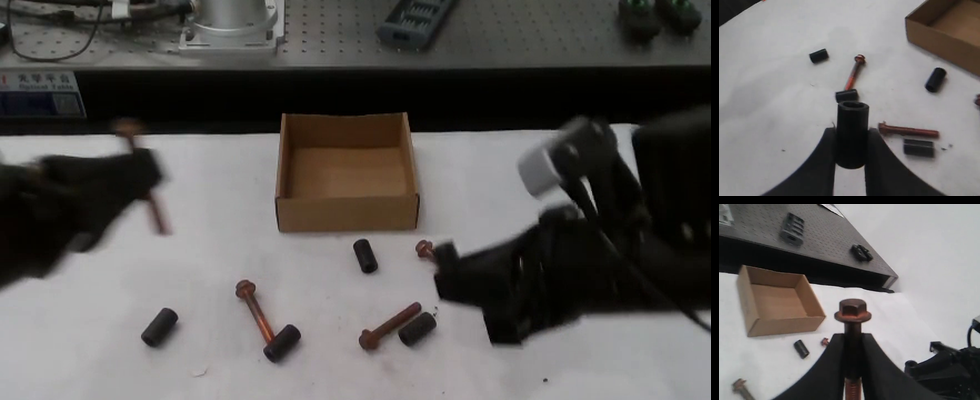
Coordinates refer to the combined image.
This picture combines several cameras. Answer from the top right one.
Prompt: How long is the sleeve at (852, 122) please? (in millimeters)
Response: 36

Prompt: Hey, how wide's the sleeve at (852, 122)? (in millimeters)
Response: 16

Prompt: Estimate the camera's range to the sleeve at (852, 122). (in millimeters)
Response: 100

